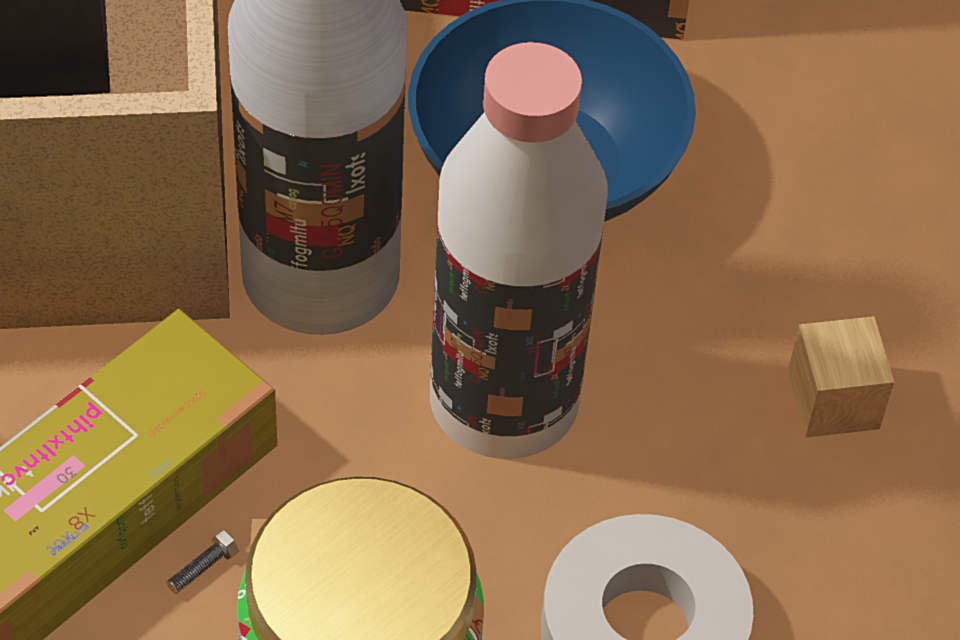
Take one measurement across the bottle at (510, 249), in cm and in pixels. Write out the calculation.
True size ≈ 5.4 cm
Opposite edges: (437, 240), (598, 260)
Size in pixels = √((598 − 437)² + (260 − 240)²) = 162 px
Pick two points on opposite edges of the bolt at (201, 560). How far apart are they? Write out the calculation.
True size ≈ 2.8 cm
Opposite edges: (167, 583), (234, 539)
Size in pixels = √((234 − 167)² + (583 − 539)²) = 80 px
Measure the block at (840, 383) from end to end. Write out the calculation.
True size ≈ 4.1 cm
Opposite edges: (834, 321), (846, 432)
Size in pixels = √((846 − 834)² + (432 − 321)²) = 112 px
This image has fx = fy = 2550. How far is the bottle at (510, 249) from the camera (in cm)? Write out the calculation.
Distance = focal length × true size / size in pixels = 2550 × 5.4 / 162 = 85.0 cm
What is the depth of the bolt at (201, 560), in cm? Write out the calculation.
Distance = focal length × true size / size in pixels = 2550 × 2.8 / 80 = 89.2 cm
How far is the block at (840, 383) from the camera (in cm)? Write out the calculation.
Distance = focal length × true size / size in pixels = 2550 × 4.1 / 112 = 93.3 cm
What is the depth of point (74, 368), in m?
0.936
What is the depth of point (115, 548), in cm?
87.0
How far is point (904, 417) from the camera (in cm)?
93.9
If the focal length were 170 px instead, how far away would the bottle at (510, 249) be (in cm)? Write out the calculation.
Distance = focal length × true size / size in pixels = 170 × 5.4 / 162 = 5.7 cm
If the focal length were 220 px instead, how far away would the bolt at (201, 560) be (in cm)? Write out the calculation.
Distance = focal length × true size / size in pixels = 220 × 2.8 / 80 = 7.7 cm
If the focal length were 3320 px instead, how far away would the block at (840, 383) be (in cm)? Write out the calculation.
Distance = focal length × true size / size in pixels = 3320 × 4.1 / 112 = 121.5 cm
